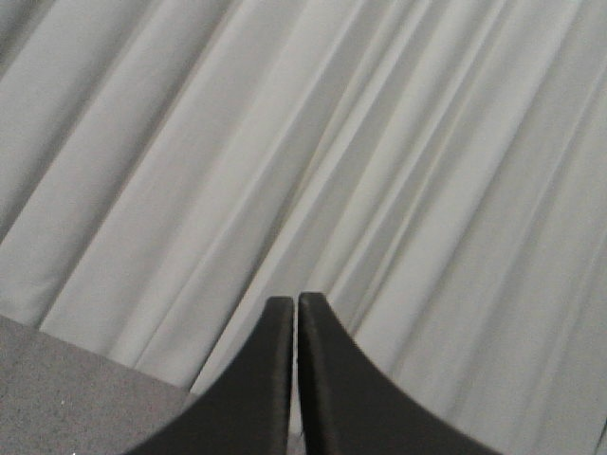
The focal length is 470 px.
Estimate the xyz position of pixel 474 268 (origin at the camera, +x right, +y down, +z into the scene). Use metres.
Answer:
(0.369, 0.121, 0.961)

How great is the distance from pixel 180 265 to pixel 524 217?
68.6 centimetres

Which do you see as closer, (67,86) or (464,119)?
(67,86)

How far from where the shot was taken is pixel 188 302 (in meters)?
0.829

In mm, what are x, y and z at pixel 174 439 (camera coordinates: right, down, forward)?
(-15, 30, 61)

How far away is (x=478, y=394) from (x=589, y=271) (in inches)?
13.92

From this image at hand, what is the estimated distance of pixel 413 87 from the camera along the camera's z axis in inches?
35.01

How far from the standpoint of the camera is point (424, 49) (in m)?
0.890

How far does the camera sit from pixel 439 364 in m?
0.955

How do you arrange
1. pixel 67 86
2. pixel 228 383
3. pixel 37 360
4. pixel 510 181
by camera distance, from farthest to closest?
pixel 510 181 > pixel 67 86 > pixel 37 360 > pixel 228 383

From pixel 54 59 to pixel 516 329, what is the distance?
1.012 m

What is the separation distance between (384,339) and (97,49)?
0.721 meters

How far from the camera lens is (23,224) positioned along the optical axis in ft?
2.524

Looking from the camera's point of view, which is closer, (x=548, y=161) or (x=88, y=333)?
(x=88, y=333)

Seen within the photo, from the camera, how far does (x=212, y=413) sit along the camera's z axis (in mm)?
69

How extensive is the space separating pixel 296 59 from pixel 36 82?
42.8 cm

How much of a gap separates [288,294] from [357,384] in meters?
0.812

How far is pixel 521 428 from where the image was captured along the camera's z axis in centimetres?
99.0

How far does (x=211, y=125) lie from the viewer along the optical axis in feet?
2.704

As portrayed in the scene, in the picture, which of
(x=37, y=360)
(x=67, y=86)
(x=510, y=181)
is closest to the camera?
(x=37, y=360)

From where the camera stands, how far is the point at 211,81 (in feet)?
2.647

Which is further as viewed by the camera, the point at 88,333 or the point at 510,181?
the point at 510,181

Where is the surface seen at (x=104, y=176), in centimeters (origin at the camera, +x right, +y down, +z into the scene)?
(-31.2, -5.3, 79.2)
